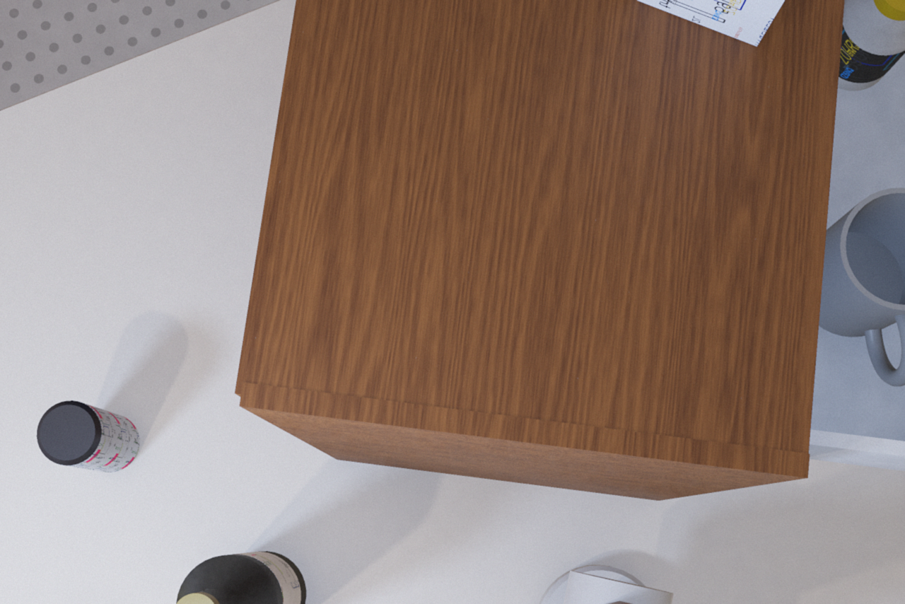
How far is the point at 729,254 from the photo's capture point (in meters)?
0.681

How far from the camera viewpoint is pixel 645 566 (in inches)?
45.67

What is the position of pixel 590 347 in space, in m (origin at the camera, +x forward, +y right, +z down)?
(0.673, 0.071, 0.024)

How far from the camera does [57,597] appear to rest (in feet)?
3.807

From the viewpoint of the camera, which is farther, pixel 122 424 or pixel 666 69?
pixel 122 424

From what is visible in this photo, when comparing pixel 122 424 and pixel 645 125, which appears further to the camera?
pixel 122 424

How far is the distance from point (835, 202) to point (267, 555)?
0.556 metres

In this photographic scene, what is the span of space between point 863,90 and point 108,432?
0.649 metres

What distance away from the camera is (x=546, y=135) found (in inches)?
27.28

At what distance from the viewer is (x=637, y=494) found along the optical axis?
1101 millimetres

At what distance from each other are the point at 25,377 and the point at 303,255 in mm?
609

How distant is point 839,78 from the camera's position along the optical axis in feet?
2.663

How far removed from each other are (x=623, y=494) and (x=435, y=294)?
501 millimetres

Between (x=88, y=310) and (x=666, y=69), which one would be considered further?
(x=88, y=310)

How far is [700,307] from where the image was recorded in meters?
0.676

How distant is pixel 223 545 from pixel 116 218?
32.1cm

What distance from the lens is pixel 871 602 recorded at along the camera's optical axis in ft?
3.782

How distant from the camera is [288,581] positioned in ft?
3.494

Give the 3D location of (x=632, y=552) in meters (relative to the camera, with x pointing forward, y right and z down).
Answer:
(1.162, 0.161, 0.224)

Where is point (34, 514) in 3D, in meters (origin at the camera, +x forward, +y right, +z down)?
(1.173, -0.378, 0.192)

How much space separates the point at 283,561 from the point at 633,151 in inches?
22.54
